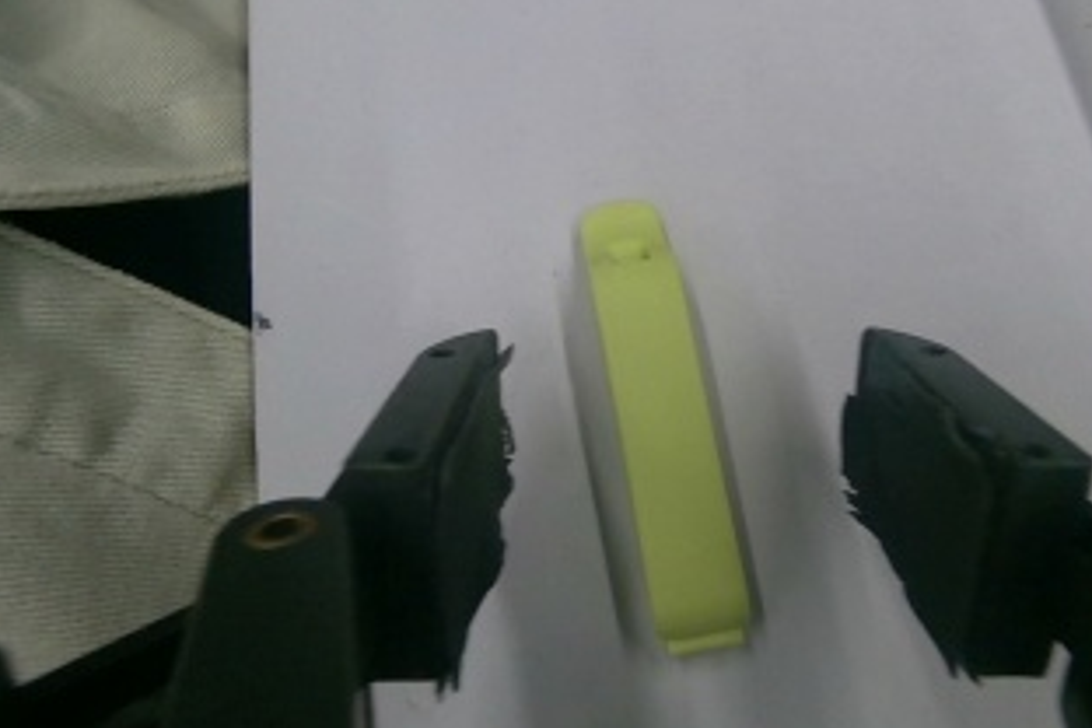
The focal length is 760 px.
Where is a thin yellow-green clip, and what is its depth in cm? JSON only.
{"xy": [645, 327], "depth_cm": 11.0}
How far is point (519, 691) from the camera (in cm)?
10.8
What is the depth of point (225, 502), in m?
0.144
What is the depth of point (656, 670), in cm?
10.8
